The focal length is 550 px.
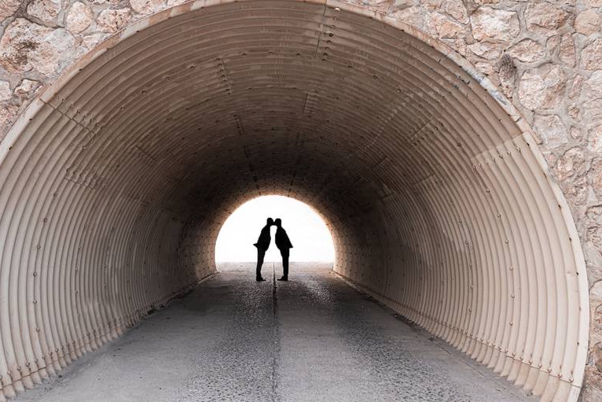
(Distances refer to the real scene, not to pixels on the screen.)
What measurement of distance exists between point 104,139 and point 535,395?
5057 mm

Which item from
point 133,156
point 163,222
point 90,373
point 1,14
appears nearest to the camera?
point 1,14

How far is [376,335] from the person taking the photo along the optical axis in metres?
7.99

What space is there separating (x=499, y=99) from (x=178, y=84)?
3.32 metres

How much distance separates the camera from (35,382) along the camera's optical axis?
17.1 feet

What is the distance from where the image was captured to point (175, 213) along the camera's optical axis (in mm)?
10953

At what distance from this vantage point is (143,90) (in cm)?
574

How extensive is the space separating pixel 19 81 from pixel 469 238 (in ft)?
16.9

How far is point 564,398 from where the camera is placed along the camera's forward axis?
466 centimetres

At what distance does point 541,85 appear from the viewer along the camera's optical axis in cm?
496

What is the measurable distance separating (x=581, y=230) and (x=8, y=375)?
17.2 feet

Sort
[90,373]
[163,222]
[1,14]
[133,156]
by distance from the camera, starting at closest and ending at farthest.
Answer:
1. [1,14]
2. [90,373]
3. [133,156]
4. [163,222]

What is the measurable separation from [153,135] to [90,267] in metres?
1.91

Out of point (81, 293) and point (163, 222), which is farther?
point (163, 222)

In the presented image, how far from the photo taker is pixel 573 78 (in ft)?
16.2

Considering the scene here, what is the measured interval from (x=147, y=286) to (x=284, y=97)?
188 inches

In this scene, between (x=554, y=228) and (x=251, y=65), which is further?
(x=251, y=65)

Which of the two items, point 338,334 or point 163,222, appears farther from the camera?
point 163,222

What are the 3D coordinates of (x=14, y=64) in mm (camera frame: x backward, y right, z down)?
(-4834, -2562, -1215)

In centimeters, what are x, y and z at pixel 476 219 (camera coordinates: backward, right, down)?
(-630, 200, 21)

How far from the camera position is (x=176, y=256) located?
12543 millimetres

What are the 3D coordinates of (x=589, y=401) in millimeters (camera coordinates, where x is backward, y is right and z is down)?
(-4528, 2365, 1648)

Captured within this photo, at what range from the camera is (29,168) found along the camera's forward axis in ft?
16.6
